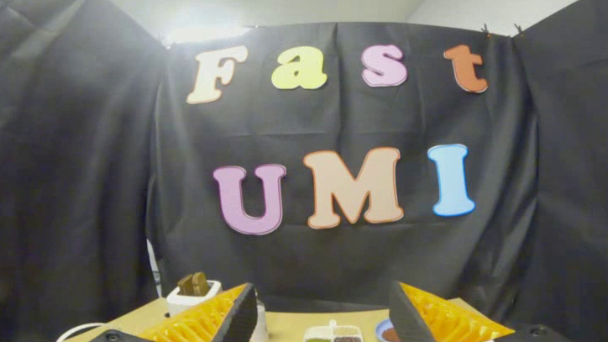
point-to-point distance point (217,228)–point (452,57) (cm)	131.4
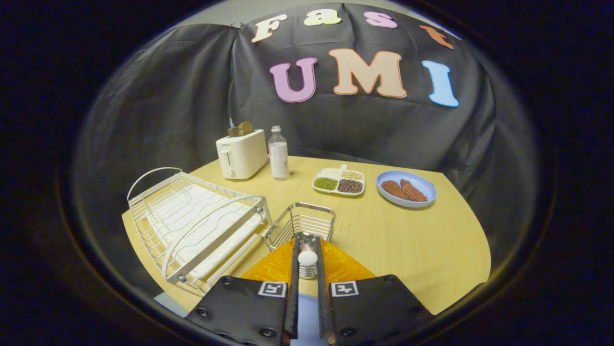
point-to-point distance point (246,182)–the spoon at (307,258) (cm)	46.8
